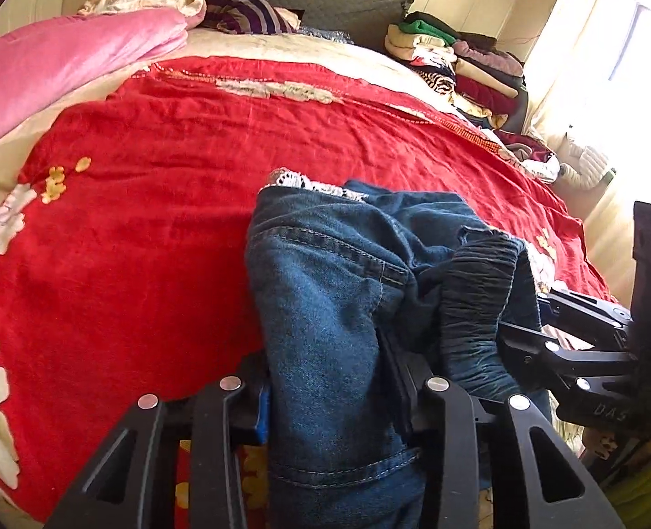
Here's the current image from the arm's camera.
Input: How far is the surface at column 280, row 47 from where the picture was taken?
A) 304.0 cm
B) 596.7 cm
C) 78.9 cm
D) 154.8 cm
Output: C
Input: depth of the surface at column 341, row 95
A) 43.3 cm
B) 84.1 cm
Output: A
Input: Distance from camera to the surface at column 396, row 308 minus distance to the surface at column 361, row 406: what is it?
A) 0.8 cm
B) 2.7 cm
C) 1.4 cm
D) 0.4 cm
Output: B
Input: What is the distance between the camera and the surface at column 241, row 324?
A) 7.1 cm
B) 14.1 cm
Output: B
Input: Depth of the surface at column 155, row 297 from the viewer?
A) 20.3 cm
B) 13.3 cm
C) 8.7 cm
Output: B
